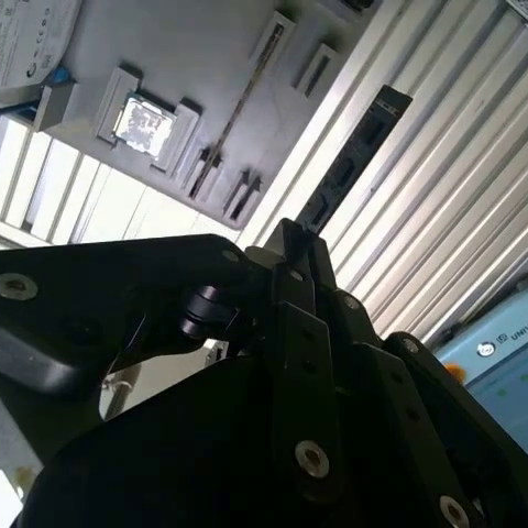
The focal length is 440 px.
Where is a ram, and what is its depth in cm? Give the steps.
Pixel: (354, 150)
Edge pixels: (308, 228), (398, 91)
Span in pixels = sqrt((398 - 308)**2 + (228 - 91)**2) = 164 px
Physical span ~ 5.2 cm
Distance from the camera = focal length * physical span / span in pixels = 440 * 5.2 / 164 = 14.0 cm
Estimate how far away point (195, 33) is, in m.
0.295
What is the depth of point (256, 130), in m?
0.328
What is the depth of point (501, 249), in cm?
38.9
